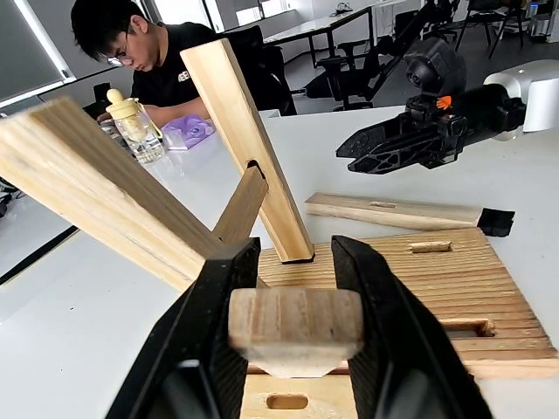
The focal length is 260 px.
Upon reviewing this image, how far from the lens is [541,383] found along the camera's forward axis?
0.574 feet

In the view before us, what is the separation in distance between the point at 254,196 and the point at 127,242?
0.326ft

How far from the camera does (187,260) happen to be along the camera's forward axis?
0.445ft

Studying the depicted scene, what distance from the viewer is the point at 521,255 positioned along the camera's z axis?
254mm

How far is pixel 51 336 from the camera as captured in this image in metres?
0.320

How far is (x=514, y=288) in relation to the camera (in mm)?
207

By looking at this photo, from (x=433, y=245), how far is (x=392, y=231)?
0.201 ft

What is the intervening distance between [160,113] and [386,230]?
36.01 inches

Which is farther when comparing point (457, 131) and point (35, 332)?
point (35, 332)

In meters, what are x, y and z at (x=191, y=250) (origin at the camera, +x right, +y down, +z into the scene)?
(-0.048, 0.011, 0.131)

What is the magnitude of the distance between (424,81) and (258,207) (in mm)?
186

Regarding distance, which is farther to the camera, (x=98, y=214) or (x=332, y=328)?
(x=98, y=214)

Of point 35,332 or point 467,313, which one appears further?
point 35,332

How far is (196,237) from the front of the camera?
0.137 m

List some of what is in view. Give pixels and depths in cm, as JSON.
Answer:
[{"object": "short wooden crossbar", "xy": [296, 326], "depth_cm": 6.1}]

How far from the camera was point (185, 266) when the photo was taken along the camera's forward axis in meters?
0.139

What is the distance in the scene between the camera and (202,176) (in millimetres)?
581

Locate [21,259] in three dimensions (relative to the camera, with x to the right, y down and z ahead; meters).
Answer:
(-0.500, 0.061, 0.492)
